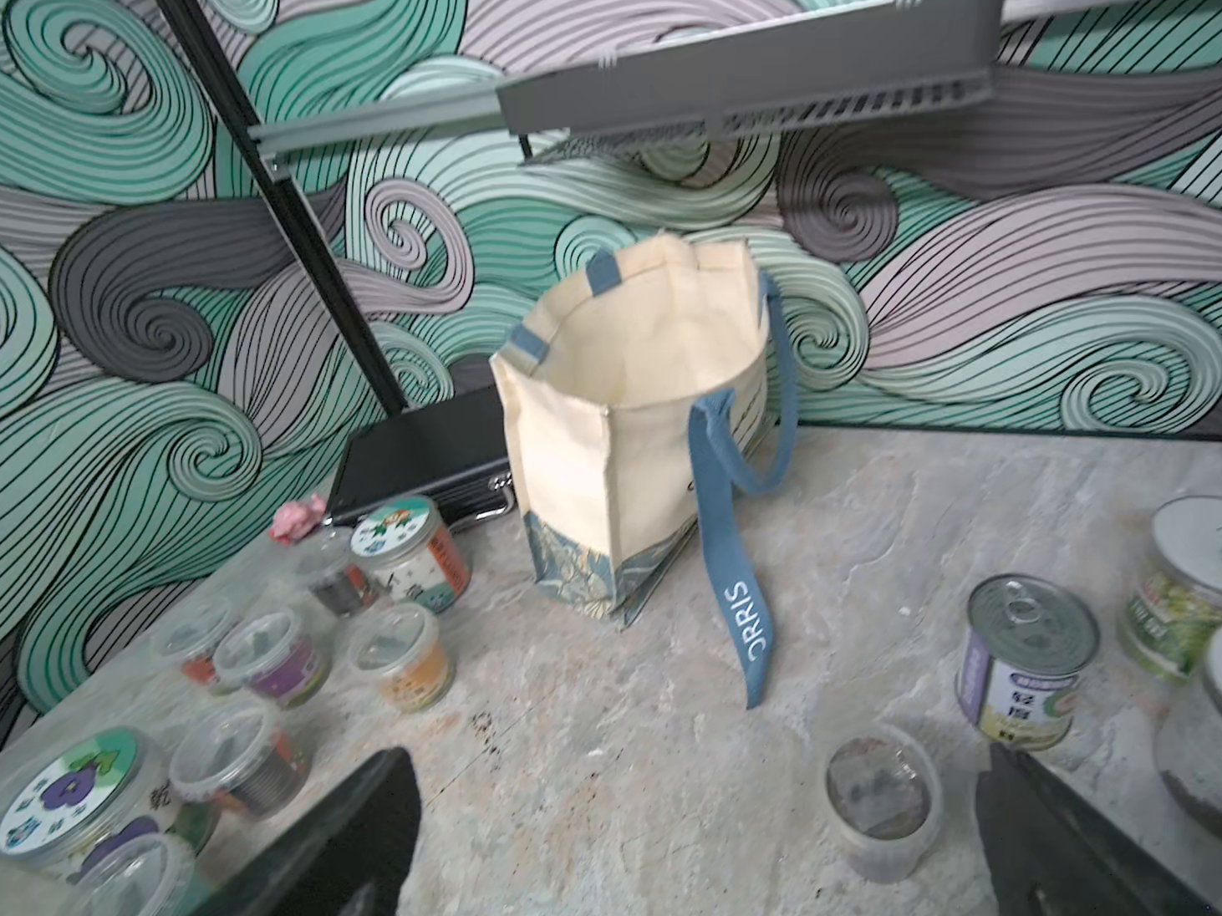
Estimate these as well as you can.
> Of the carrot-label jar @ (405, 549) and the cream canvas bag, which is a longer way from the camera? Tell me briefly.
I think the cream canvas bag.
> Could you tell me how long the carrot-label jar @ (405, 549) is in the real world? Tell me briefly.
About 12 cm.
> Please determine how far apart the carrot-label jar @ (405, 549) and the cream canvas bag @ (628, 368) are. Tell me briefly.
That's roughly 30 cm.
